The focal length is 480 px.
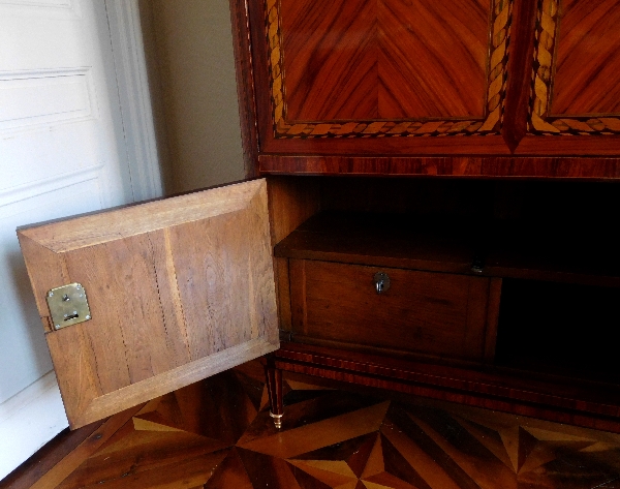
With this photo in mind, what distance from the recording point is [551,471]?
2.96 ft

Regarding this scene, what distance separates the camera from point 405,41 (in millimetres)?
693

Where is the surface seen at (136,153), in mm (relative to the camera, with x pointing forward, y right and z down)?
(1180, -421, -221)

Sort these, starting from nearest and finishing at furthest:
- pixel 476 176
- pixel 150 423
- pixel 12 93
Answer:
pixel 476 176 → pixel 12 93 → pixel 150 423

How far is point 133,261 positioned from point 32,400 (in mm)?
511

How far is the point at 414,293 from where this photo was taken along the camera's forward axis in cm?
84

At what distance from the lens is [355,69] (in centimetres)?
73

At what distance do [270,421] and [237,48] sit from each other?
76 cm

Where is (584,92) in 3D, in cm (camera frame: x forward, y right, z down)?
(63, 36, -20)

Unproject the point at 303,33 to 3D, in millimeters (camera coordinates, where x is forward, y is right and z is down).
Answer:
(741, -10, -322)

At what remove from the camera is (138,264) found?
74 centimetres

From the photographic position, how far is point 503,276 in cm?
77

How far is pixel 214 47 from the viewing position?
1.15 meters

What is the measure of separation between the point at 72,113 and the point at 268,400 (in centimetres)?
77

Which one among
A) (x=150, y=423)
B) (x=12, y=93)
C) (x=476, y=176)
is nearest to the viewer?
(x=476, y=176)

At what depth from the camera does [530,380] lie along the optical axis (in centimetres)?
79

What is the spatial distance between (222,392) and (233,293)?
43 cm

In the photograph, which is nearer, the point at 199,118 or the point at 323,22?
the point at 323,22

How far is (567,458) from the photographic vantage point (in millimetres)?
939

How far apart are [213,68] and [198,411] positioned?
31.9 inches

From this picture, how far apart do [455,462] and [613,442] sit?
0.33 meters

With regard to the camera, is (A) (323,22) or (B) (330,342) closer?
(A) (323,22)

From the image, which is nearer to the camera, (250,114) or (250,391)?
(250,114)
